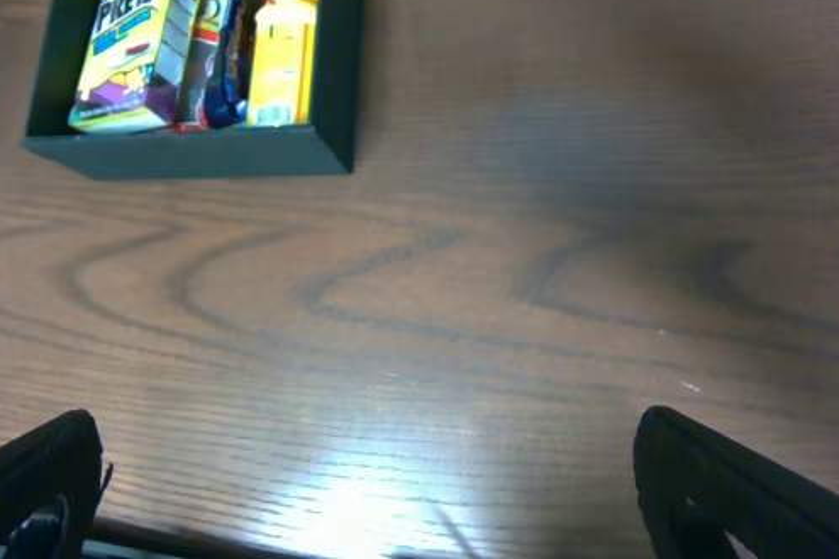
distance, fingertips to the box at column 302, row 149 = 264 millimetres
